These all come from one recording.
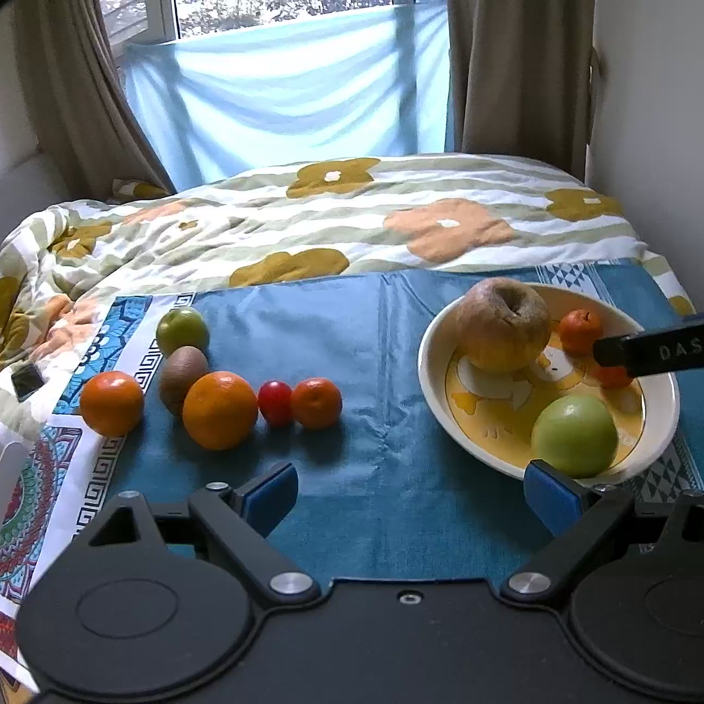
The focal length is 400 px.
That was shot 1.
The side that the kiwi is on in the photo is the left.
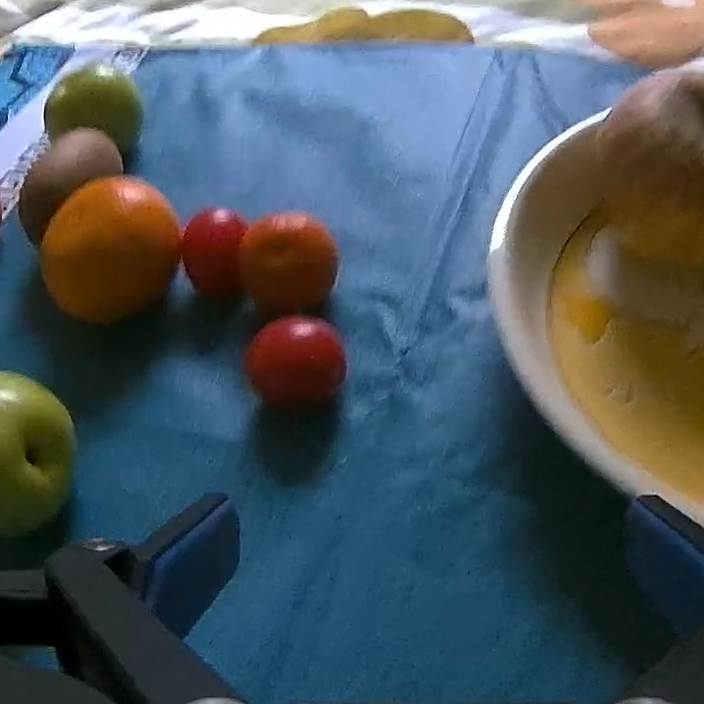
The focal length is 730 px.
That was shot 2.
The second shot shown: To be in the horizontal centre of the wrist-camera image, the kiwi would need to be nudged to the right.
